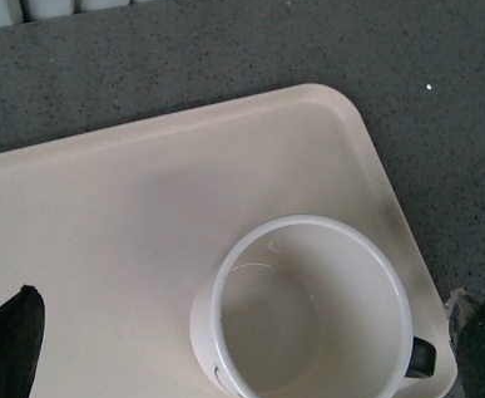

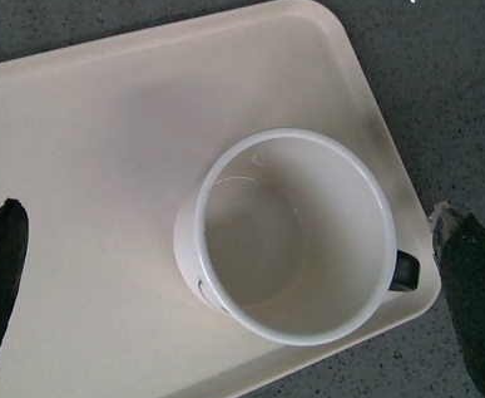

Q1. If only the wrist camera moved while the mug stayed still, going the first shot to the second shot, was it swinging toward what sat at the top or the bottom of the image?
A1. The bottom

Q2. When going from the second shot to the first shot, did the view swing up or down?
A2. Up

